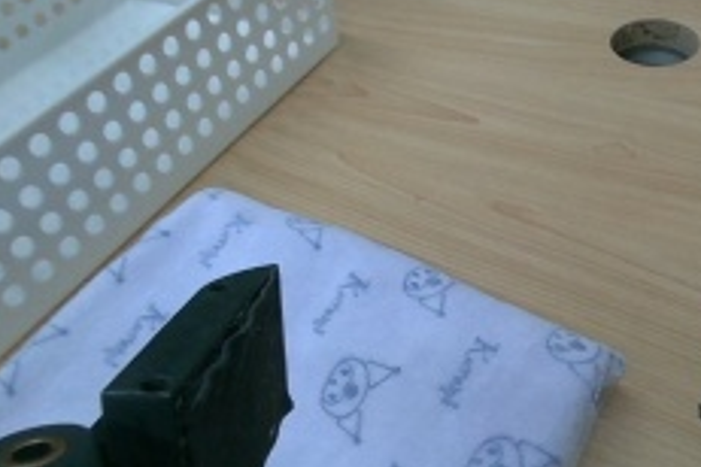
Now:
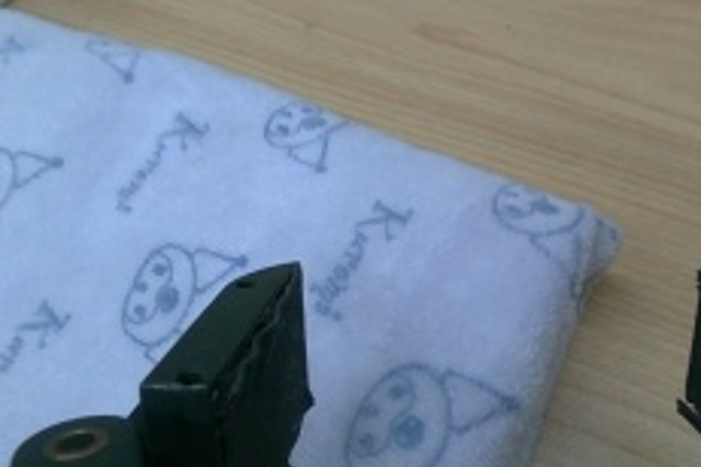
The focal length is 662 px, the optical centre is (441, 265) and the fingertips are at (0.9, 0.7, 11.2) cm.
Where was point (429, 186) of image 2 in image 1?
[508, 328]
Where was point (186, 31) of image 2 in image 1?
[331, 198]
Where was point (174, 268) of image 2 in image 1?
[354, 372]
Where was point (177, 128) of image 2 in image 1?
[350, 282]
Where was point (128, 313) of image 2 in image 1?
[325, 398]
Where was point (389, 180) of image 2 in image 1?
[484, 323]
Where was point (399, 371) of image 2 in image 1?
[493, 439]
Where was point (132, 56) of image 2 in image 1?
[317, 231]
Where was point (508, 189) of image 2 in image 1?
[556, 332]
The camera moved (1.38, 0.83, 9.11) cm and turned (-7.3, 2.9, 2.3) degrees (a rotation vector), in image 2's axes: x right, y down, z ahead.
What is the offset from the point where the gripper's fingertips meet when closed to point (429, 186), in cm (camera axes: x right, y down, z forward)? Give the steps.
Same point in image 1: (508, 328)
Lens distortion: small
Without the rotation = (508, 328) rotated by (7.3, -2.9, -2.3) degrees = (475, 241)
Shift in y = 241 - 186 = 55 px
Pixels from centre = 241 - 265 = -24 px
Depth = (focal length · move down - pixels from centre · move ahead) / shift = (662 · 0.83 - (-24) · 9.11) / 55 = (549.46 - (-218.64)) / 55 = 768.1 / 55 = 14.0 cm
Right of the camera = (x - centre x) · depth / focal length = (429 - 441) · 14.0 / 662 = -0.3 cm
Down from the camera = (y - centre y) · depth / focal length = (186 - 265) · 14.0 / 662 = -1.7 cm
From the fingertips = (right, down, depth) - fingertips = (-0.3, -1.7, 14.0) - (0.9, 0.7, 11.2) = (-1.2, -2.4, 2.8) cm
Between the fingers? no
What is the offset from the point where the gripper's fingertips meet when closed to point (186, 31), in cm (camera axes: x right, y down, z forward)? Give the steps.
Same point in image 1: (331, 198)
Lens distortion: small
Without the rotation = (331, 198) rotated by (7.3, -2.9, -2.3) degrees = (289, 115)
Shift in x = 289 - 186 = 103 px
Pixels from centre = 289 - 441 = -152 px
Depth = (focal length · move right - pixels from centre · move ahead) / shift = (662 · 1.38 - (-152) · 9.11) / 103 = (913.56 - (-1384.72)) / 103 = 2298.28 / 103 = 22.3 cm
Right of the camera = (x - centre x) · depth / focal length = (186 - 441) · 22.3 / 662 = -8.6 cm
Down from the camera = (y - centre y) · depth / focal length = (31 - 265) · 22.3 / 662 = -7.9 cm
From the fingertips = (right, down, depth) - fingertips = (-8.6, -7.9, 22.3) - (0.9, 0.7, 11.2) = (-9.5, -8.6, 11.1) cm
Between the fingers? no
